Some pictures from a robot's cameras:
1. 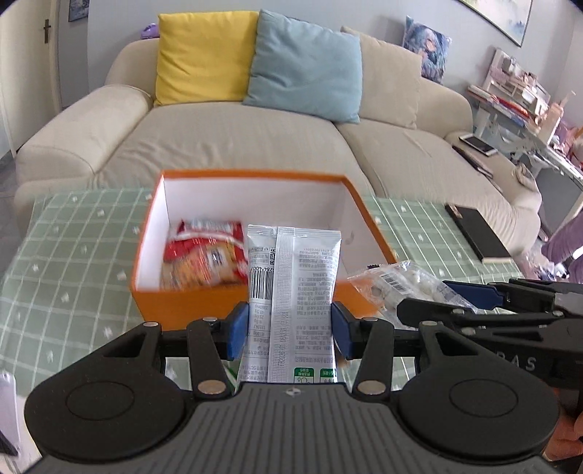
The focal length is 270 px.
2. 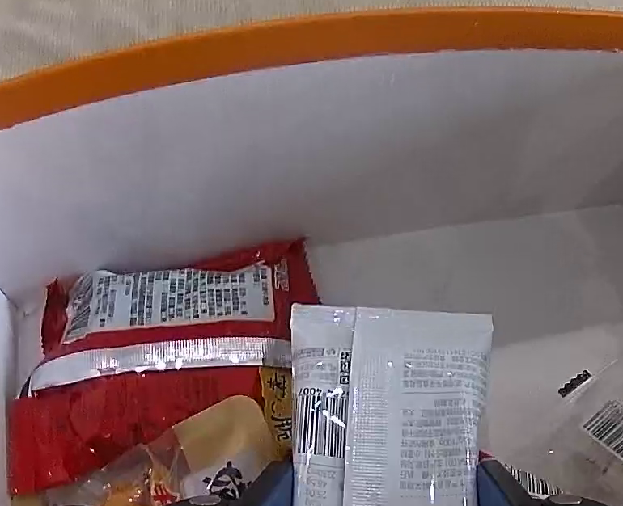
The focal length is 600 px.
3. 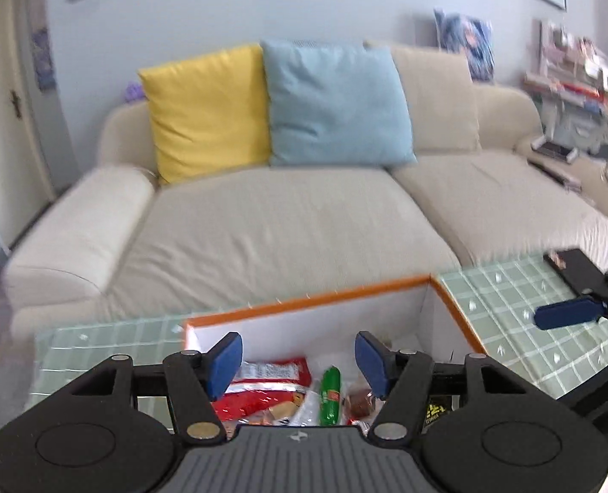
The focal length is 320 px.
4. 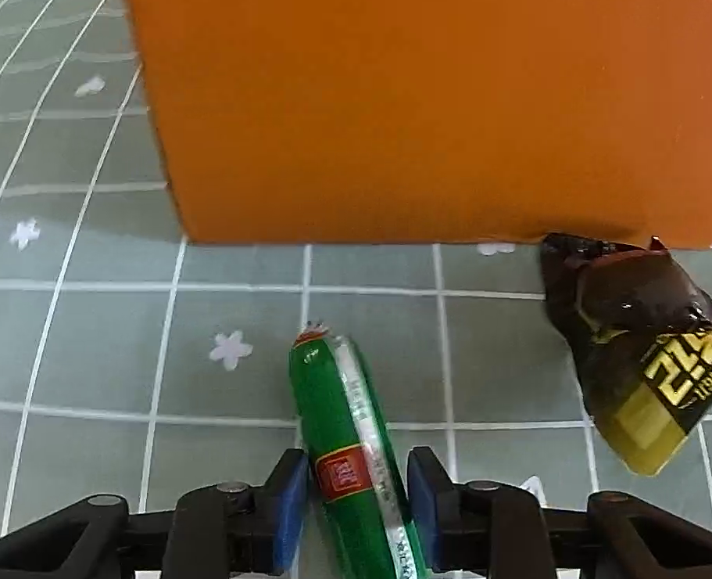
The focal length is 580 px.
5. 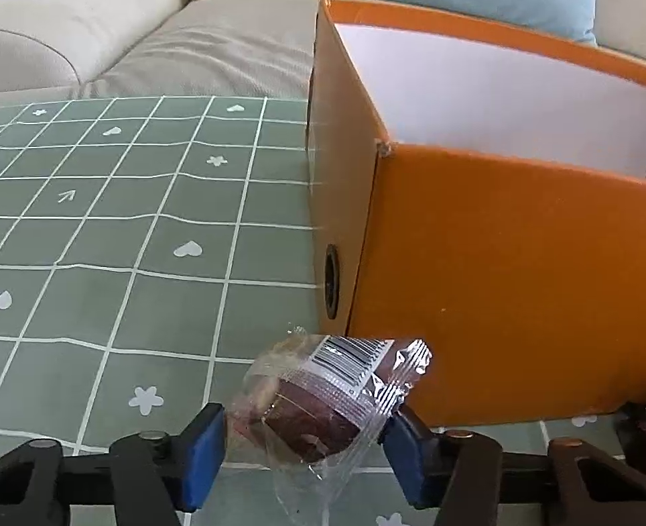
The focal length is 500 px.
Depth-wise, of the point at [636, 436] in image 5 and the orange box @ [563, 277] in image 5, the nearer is the orange box @ [563, 277] in image 5.
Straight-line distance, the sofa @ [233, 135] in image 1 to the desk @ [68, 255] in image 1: 0.53 meters.
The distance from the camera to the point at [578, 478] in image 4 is 0.17 meters.
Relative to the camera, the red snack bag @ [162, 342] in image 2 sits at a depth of 0.20 meters.
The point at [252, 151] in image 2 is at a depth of 0.19 meters.
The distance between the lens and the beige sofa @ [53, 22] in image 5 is 0.52 meters.
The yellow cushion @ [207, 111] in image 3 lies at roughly 0.88 meters from the camera.
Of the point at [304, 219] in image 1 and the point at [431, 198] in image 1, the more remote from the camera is the point at [431, 198] in image 1.
